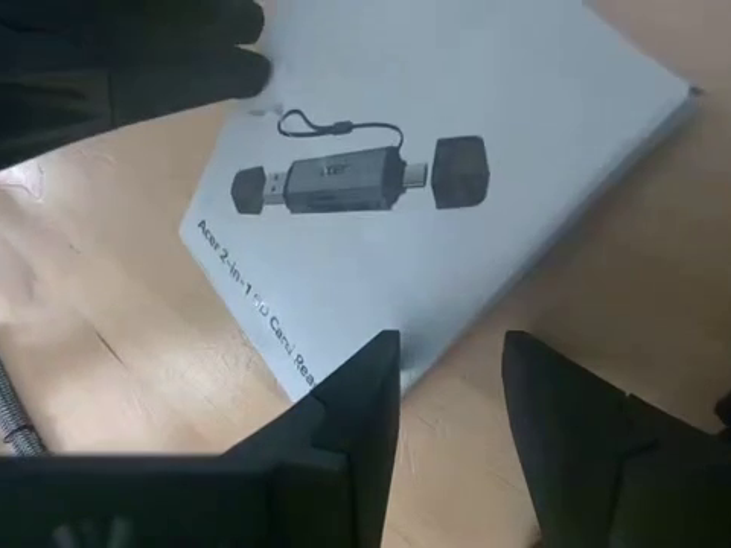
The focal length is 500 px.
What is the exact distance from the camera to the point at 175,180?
183 mm

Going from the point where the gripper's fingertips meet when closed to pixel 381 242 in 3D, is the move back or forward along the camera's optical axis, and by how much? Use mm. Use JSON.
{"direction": "forward", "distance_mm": 21}

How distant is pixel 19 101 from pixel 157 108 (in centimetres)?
3.2

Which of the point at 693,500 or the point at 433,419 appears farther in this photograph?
the point at 433,419

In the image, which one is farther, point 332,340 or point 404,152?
point 332,340

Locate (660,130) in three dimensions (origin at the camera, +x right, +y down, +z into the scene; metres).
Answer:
(0.052, -0.026, 0.083)

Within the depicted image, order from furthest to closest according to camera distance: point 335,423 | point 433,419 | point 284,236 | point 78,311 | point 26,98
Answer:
point 78,311
point 284,236
point 433,419
point 26,98
point 335,423

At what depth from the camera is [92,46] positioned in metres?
0.111

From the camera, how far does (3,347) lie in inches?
14.09

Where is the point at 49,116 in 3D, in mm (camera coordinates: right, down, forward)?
(-70, -35, 116)

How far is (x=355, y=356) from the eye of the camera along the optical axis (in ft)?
0.279

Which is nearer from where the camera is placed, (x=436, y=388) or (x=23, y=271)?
(x=436, y=388)

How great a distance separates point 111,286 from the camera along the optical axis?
23.3cm

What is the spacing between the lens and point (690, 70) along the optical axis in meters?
0.078

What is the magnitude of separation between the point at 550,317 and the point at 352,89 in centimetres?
7.4

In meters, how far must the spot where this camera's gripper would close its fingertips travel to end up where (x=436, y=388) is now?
0.022

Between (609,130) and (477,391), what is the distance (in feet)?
0.217

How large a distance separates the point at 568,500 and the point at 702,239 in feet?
0.167

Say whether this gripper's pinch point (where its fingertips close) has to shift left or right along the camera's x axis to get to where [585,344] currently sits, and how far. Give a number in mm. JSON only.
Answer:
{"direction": "right", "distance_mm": 25}

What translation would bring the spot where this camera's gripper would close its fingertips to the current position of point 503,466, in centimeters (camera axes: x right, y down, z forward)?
(1.3, 2.8, 1.1)

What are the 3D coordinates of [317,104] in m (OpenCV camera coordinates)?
(-0.012, -0.045, 0.133)

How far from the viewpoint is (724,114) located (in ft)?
0.251

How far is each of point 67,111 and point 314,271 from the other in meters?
0.070

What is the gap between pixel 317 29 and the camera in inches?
5.07

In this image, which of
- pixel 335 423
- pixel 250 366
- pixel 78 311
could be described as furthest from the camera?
pixel 78 311

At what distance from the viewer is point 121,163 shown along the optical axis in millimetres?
205

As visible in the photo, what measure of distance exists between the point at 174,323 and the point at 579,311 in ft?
0.526
